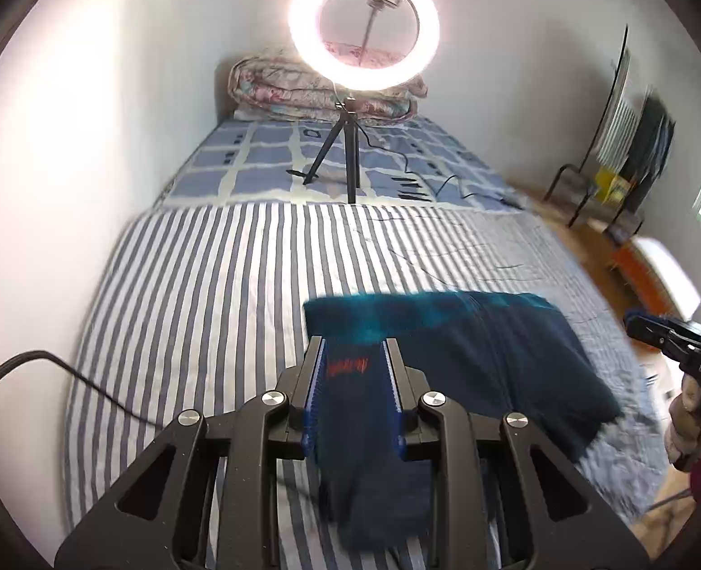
### Of pixel (265, 137) and the chair at (576, 189), which is a longer way from the camera?
I think the chair at (576, 189).

### How much distance separates the camera from the striped bed sheet at (193, 306) (cm)?
Around 29.5 centimeters.

### The small tripod at (351, 149) or the folded floral quilt at (279, 85), which one's closer?
the small tripod

